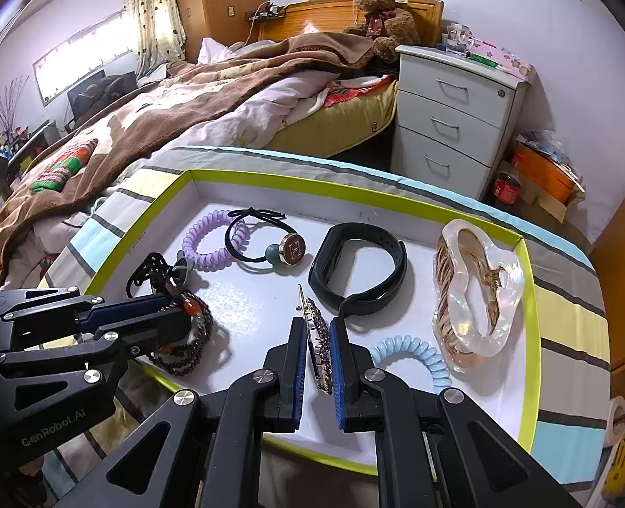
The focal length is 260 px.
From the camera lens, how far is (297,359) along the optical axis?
87mm

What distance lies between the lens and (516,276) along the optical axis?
0.345 feet

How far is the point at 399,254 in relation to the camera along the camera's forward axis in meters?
0.152

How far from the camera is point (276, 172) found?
0.245 meters

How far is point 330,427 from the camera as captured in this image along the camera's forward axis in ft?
0.351

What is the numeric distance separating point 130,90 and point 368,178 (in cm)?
247.9

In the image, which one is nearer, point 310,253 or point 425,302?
point 425,302

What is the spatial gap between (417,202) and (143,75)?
2725mm

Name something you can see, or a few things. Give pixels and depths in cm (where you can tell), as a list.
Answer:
- blue coil tie [420,355]
- thin jewelled hair clip [320,353]: 11.6 cm

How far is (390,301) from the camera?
0.150 meters

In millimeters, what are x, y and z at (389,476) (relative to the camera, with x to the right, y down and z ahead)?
(18, 51, 41)

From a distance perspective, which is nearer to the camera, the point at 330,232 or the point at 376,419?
the point at 376,419

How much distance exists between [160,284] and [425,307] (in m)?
0.168

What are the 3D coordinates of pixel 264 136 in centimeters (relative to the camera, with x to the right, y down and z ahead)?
(-11.3, -27.7, 55.5)

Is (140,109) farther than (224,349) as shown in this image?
Yes

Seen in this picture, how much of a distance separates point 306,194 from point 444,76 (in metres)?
0.747

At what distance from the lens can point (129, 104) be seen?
2.626 ft

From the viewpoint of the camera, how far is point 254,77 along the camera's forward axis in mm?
710
